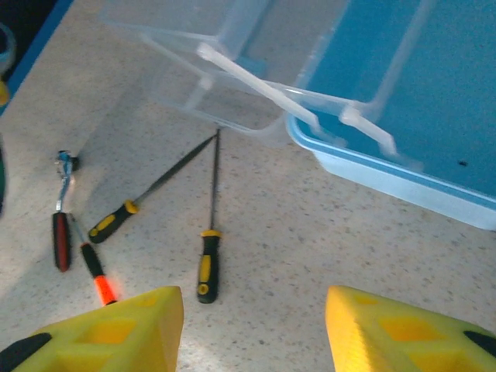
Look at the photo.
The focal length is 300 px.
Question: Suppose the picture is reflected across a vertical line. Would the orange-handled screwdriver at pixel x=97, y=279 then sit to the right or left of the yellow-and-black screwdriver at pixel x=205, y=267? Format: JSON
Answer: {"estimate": "right"}

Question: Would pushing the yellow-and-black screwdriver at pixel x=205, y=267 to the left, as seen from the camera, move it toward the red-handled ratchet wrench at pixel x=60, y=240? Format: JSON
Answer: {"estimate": "yes"}

